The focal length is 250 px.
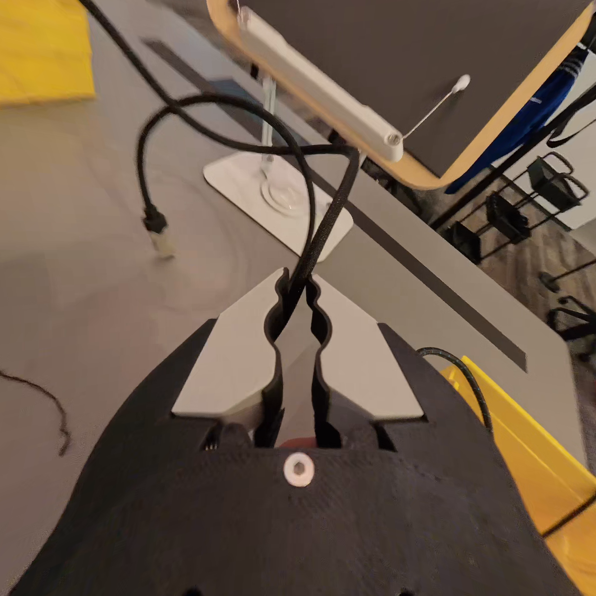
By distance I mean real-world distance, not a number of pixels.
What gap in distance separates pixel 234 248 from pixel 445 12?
32.3 centimetres

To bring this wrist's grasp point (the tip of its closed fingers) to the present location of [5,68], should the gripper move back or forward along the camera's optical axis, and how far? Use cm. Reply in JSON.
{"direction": "forward", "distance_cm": 12.7}

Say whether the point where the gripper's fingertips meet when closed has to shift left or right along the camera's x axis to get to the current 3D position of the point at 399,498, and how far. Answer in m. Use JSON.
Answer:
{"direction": "right", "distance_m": 0.018}

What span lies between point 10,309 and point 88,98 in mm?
335

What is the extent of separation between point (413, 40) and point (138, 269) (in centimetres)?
36.2

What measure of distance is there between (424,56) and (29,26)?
1.372 ft

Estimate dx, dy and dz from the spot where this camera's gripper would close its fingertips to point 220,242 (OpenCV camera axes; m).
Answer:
(-0.101, -0.057, 0.172)

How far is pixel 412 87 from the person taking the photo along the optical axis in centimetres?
25.0

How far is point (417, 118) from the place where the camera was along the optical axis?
253mm

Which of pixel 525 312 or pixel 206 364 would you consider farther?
pixel 525 312

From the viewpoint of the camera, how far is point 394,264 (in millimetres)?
447

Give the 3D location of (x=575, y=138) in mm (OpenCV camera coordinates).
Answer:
(3191, -1836, 2880)

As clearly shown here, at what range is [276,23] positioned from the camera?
0.253 metres

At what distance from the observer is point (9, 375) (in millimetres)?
188

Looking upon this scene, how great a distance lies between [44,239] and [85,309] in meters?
0.087

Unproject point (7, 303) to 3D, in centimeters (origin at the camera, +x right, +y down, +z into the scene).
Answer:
(-24.2, 0.5, 20.9)

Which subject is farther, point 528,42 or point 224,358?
point 528,42

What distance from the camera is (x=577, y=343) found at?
81.12 inches

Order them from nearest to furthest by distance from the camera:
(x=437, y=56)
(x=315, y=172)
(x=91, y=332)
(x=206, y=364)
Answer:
1. (x=206, y=364)
2. (x=91, y=332)
3. (x=437, y=56)
4. (x=315, y=172)

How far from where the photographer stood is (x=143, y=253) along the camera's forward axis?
0.276 metres

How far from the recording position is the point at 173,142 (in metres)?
0.380

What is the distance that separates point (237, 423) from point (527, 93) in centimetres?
38.1

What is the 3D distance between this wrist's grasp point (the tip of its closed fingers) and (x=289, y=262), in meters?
0.205

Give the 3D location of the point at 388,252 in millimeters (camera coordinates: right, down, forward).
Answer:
(167, -84, 460)

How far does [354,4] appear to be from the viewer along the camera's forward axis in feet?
0.812

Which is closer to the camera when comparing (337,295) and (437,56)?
(337,295)

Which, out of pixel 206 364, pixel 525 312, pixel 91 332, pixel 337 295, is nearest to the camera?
pixel 206 364
